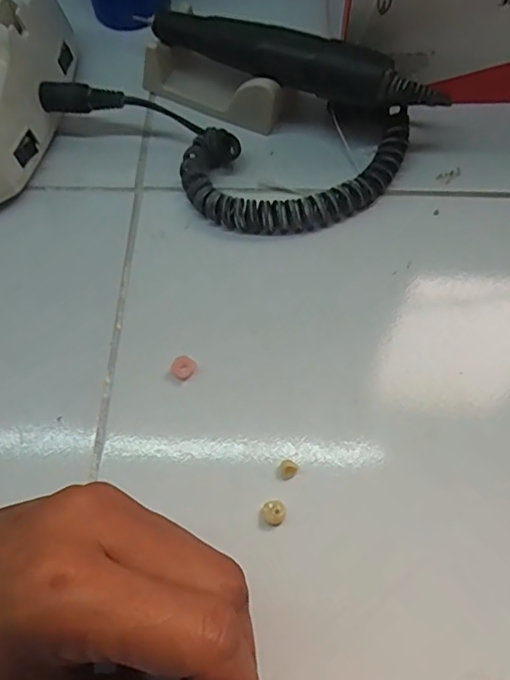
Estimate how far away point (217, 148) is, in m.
0.279
